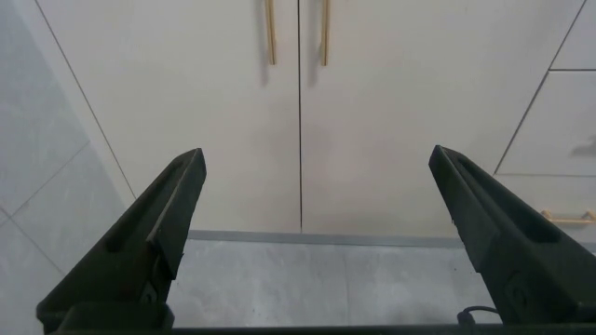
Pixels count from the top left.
From the lens, the shut double doors located at <300, 112> is about 23.1 inches away.
The camera is separated from point <205, 314> by 30.0 inches.
The depth of point <238, 294> is 31.3 inches.
The z-distance from the camera to point <440, 95> is 21.8 inches.
The range from the camera to point <59, 125> is 21.9 inches.
Seen from the camera, point <243, 312> lies at a depth of 30.0 inches.
